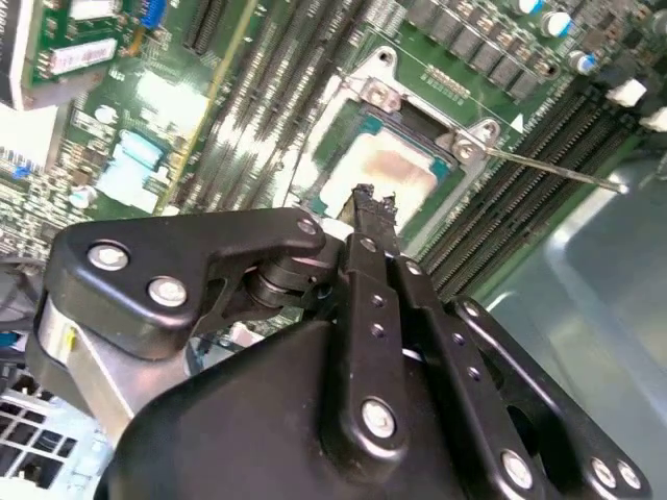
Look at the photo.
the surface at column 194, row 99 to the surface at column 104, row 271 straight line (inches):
5.3
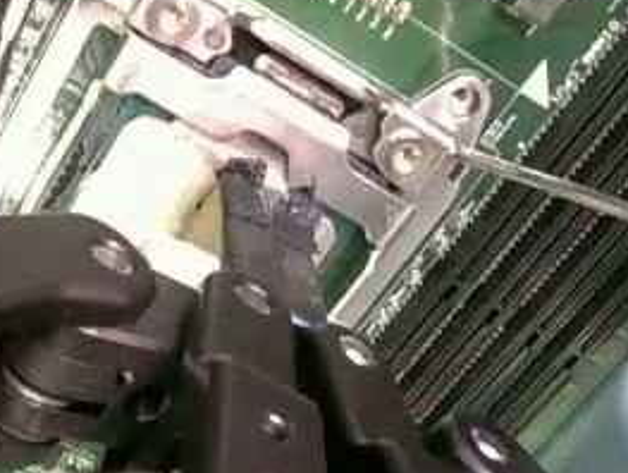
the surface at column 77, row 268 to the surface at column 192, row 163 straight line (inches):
2.3
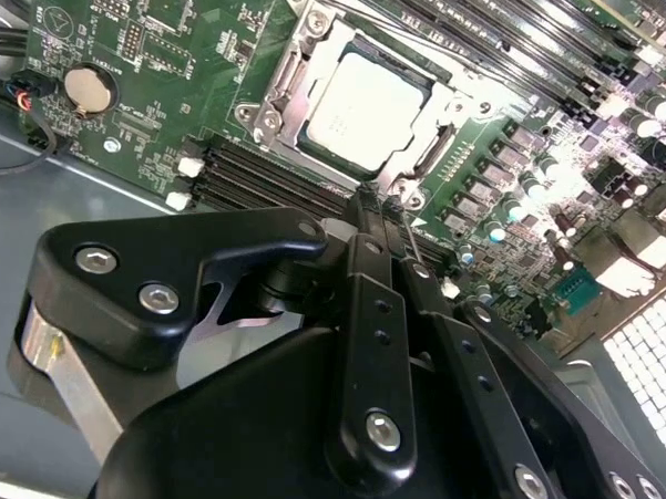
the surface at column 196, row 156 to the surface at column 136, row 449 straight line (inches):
6.4
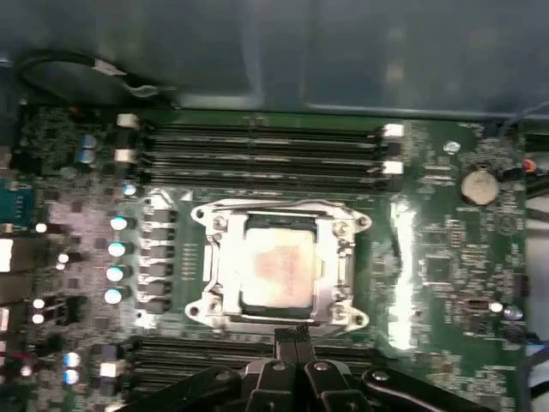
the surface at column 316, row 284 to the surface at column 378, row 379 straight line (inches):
3.4
